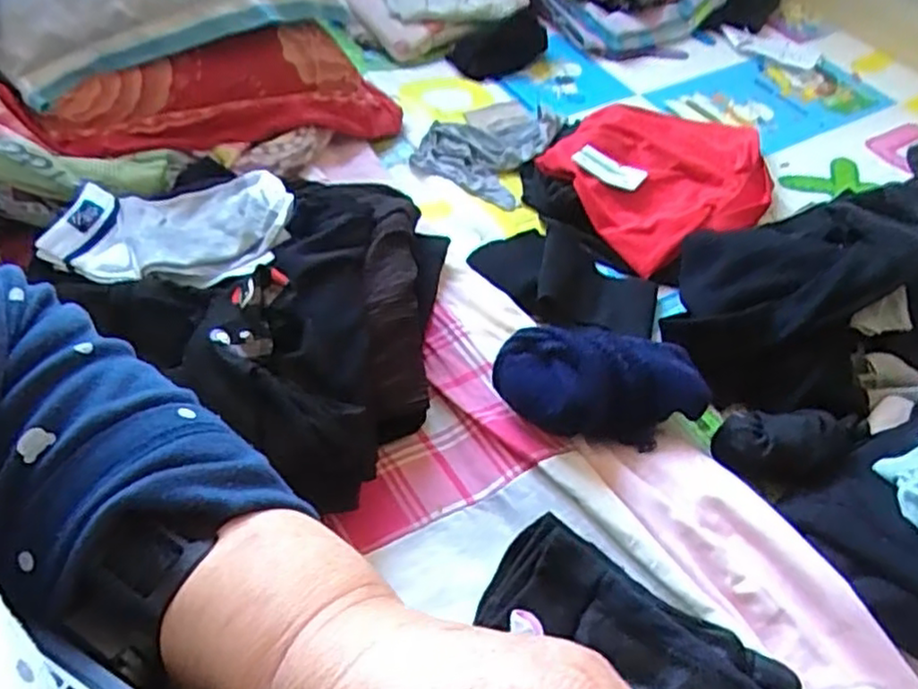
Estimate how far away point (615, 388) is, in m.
0.559
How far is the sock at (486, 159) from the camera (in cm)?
93.7
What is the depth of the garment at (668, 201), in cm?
88.4
